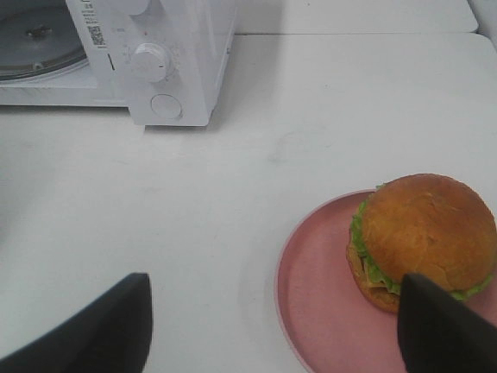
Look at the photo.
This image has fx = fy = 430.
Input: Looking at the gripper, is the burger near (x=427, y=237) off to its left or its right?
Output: right
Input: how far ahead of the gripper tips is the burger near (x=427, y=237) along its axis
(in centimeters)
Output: 16.9
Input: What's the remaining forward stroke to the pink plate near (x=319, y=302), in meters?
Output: 0.211
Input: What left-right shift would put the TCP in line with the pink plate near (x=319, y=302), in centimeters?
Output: 4.2 right
